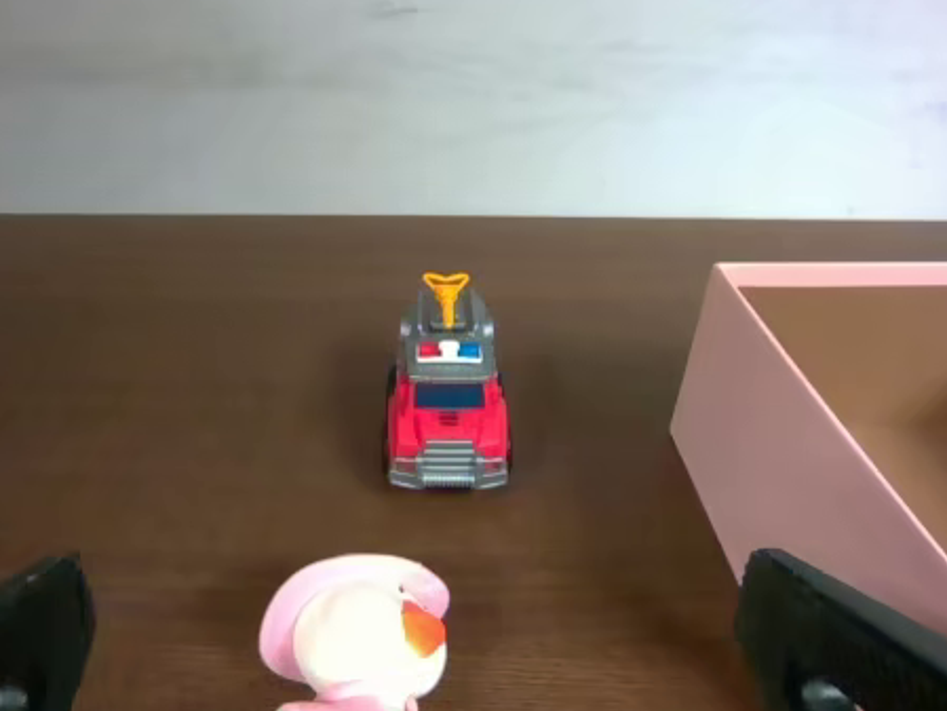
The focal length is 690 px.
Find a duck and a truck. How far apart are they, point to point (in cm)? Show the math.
Duck: at (355, 638), depth ~ 22.8 cm
Truck: at (450, 399), depth ~ 32.1 cm
Offset in the image plane ~ 8.1 cm
Depth offset = 32.1 - 22.8 = 9.3 cm
Straight-line distance = sqrt(offset in the image plane**2 + depth offset**2) = sqrt(8.1**2 + 9.3**2) = 12.3 cm
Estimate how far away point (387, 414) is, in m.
0.36
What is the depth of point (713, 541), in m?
0.32
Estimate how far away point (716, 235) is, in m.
0.59
